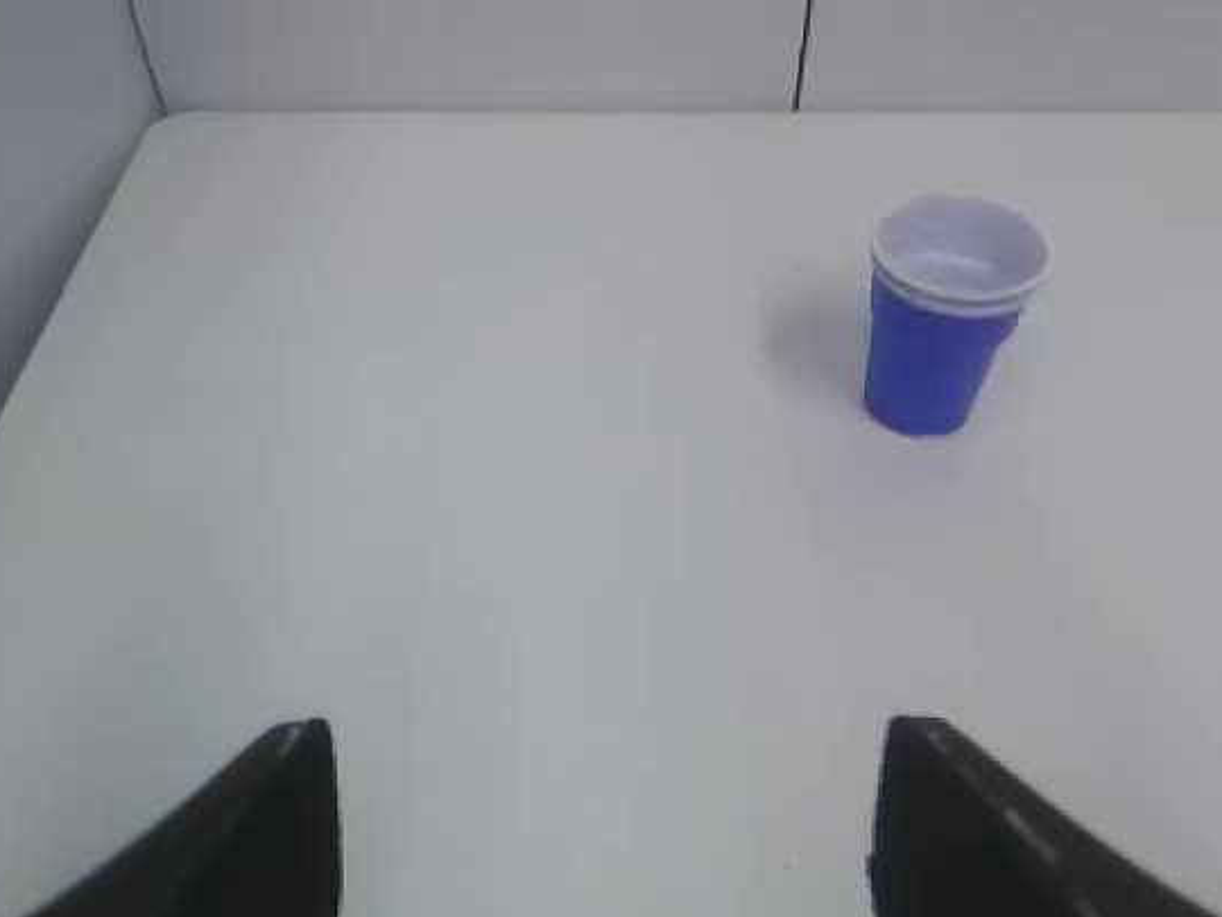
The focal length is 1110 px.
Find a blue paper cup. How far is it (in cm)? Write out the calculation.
Pixel: (958, 261)
Opposite edges: (874, 414), (986, 202)
Size in the image = sqrt((986 - 874)^2 + (414 - 202)^2) = 240 px
True size: about 10.4 cm
Depth = focal length * true size / size in the image = 1110 * 10.4 / 240 = 48.1 cm
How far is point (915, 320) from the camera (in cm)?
47.4
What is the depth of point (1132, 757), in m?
0.405
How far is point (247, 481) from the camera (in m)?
0.503
